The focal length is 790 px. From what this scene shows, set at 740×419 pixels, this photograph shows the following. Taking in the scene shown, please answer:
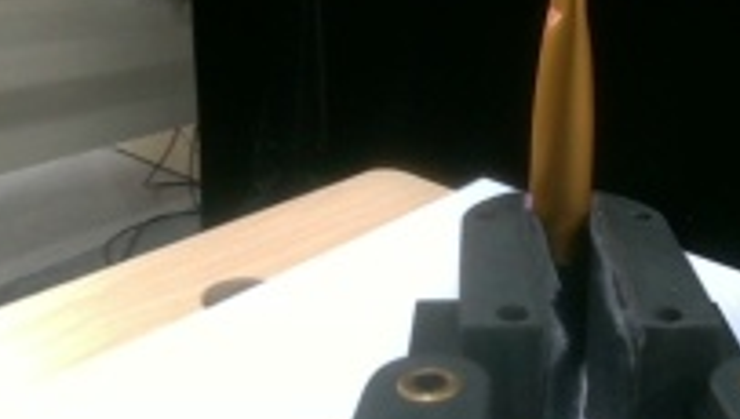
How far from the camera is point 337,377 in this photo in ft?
1.328

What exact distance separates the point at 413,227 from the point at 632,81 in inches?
30.86

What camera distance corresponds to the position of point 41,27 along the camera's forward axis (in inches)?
61.14

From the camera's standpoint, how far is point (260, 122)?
151.7 cm

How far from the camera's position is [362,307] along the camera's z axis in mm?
466

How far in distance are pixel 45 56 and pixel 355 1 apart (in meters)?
0.594

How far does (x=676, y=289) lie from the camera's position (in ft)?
0.261

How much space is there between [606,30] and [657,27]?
0.084 m

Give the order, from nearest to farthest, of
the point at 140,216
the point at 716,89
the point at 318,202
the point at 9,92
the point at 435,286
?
the point at 435,286 < the point at 318,202 < the point at 716,89 < the point at 9,92 < the point at 140,216

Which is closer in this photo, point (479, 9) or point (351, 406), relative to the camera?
point (351, 406)

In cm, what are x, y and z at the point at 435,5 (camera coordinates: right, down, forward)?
(12.3, -37.3, 143.9)

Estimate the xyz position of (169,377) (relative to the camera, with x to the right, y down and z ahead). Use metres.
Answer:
(-0.095, 0.081, 0.396)

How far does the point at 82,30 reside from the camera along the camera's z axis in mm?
1615

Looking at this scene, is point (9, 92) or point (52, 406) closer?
point (52, 406)

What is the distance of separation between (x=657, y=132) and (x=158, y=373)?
100.9 cm

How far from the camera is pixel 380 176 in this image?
2.290 feet

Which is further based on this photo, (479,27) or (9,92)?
(9,92)

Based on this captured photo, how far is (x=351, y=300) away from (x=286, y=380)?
0.280ft

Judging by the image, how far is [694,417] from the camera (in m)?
0.071

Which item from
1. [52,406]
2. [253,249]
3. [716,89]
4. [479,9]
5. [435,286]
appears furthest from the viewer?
[479,9]

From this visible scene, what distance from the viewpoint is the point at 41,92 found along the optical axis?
63.07 inches

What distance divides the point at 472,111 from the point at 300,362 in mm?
1086

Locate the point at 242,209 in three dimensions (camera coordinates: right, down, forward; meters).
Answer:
(-0.241, 0.000, 1.585)
